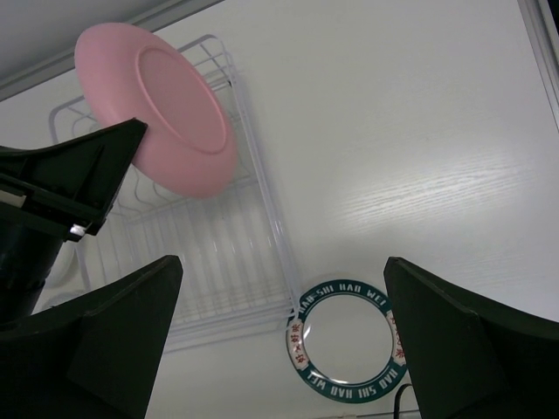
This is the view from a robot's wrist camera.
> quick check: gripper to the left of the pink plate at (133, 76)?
No
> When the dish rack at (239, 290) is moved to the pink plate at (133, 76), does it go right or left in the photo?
Left
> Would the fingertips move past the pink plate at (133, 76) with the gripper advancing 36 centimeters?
Yes
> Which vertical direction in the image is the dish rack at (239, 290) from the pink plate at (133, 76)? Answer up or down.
Down
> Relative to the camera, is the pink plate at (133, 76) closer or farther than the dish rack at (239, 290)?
Closer
